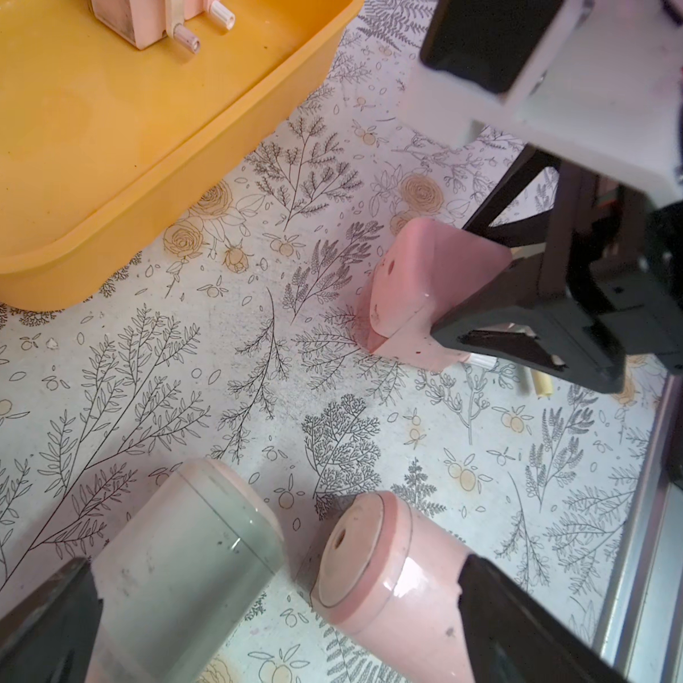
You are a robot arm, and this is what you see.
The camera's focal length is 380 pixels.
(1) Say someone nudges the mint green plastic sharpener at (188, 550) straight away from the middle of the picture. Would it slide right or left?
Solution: Left.
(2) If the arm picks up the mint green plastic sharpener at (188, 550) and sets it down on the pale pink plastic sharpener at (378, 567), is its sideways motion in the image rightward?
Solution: Yes.
